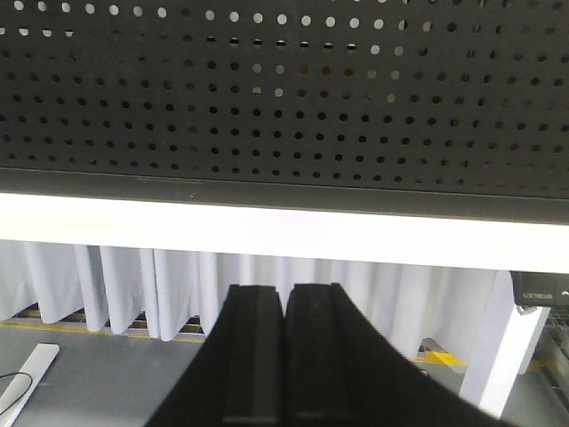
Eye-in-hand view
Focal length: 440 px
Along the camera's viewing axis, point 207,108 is 32.2 centimetres out.
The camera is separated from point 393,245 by 35.0 centimetres.
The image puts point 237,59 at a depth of 30.5 centimetres.
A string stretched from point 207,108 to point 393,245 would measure 17.8 centimetres.
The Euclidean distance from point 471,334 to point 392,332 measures 23.5 centimetres.
